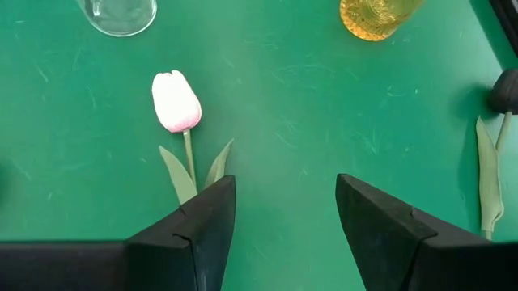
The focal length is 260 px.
1. Within the frame, could more equal-width items be lined up side by side to the left of the green leaf at pixel (180, 178) than to its right?
no
2. If you cropped rows off the top of the photo one at a time, which of the stem at pixel (188, 132) or the green leaf at pixel (180, 178) would disappear first?
the stem
3. Where should a highlight box go to cover the green leaf at pixel (180, 178), left or right?
left
